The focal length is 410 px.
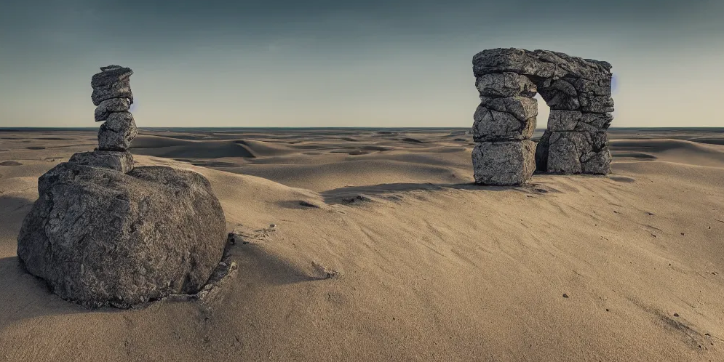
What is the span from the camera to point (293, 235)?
19.7 feet

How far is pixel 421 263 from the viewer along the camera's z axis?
18.4ft

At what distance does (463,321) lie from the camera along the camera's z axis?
440 cm

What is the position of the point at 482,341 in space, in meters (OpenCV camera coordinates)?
(1.20, 1.61, 4.10)

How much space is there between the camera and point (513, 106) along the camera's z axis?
10122 mm

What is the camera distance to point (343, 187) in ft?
36.5

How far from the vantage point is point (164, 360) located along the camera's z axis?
3526 mm

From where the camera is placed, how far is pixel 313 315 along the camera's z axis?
4.24 meters

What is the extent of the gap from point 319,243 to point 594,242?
15.7 ft

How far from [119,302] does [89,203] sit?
1.02 m

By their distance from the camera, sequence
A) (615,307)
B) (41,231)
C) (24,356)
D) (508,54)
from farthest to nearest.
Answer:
(508,54)
(615,307)
(41,231)
(24,356)

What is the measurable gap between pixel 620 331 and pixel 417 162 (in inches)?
507

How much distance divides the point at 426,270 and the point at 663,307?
2970mm

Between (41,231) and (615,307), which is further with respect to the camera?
(615,307)

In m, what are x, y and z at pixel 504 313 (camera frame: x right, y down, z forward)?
(1.61, 1.49, 4.61)

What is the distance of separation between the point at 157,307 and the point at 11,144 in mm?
45598

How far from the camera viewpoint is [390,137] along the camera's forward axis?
2134 inches

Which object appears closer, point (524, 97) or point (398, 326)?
point (398, 326)

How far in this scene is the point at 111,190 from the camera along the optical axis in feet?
14.0

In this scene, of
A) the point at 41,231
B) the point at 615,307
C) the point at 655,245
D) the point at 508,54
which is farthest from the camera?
the point at 508,54

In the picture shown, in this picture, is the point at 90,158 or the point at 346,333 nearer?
the point at 346,333

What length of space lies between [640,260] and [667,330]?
223cm

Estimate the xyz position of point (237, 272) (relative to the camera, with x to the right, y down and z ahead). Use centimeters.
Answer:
(-142, 105, 471)
